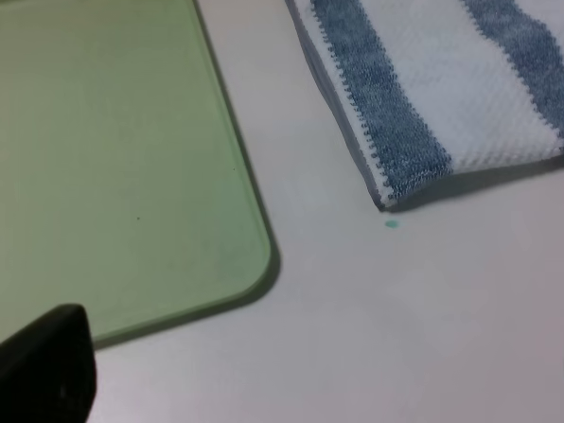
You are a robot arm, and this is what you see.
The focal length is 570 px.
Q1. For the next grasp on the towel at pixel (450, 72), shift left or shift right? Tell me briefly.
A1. Right for the towel.

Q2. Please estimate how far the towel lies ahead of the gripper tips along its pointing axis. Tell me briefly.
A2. Estimated 15.0in.

